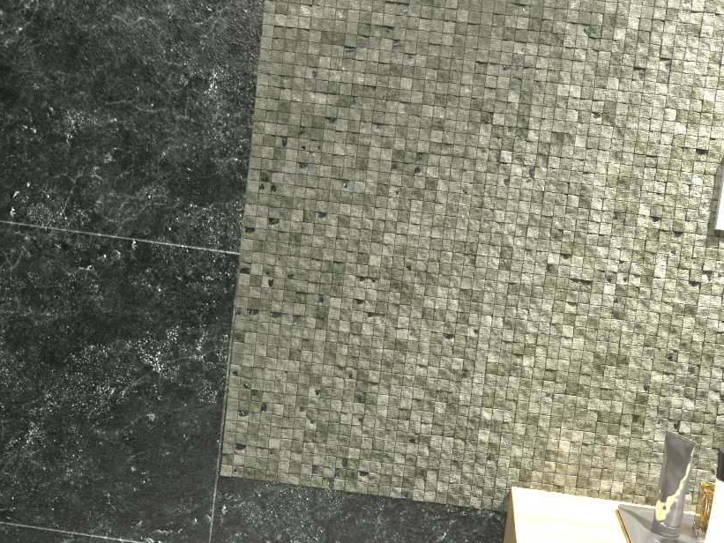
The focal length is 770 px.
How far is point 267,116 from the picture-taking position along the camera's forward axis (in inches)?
53.3

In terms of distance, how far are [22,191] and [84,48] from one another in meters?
0.27

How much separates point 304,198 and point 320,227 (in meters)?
0.06

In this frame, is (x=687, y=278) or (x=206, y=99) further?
(x=206, y=99)

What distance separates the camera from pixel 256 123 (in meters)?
1.36

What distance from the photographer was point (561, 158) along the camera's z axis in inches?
50.4

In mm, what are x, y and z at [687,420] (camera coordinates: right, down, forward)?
(566, 262, 1291)

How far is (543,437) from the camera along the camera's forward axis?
1.33m

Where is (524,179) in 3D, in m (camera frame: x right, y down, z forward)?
(0.28, -0.16, 1.30)

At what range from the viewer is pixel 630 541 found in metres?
1.17

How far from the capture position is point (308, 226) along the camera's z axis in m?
1.36

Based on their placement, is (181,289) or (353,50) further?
(181,289)

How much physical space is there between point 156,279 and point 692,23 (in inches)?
40.3

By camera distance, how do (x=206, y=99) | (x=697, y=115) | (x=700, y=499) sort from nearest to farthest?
(x=697, y=115) < (x=206, y=99) < (x=700, y=499)

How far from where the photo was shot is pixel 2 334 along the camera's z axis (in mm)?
1470

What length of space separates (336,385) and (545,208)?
481mm

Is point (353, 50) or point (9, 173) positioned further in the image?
point (9, 173)

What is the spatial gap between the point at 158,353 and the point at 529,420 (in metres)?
0.67

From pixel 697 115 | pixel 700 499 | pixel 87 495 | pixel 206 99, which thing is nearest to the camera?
pixel 697 115

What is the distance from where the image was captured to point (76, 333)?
145cm

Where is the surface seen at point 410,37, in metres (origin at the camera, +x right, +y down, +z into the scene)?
(0.08, -0.40, 1.30)

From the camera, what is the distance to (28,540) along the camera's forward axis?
150cm

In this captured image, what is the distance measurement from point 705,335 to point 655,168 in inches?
11.8
